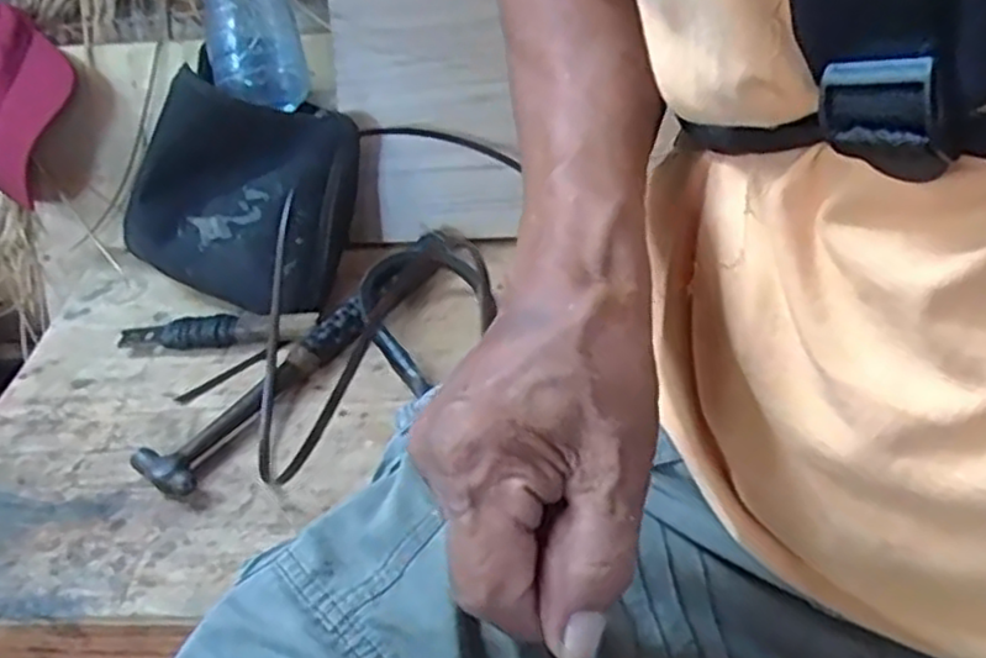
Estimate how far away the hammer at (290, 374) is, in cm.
62.4
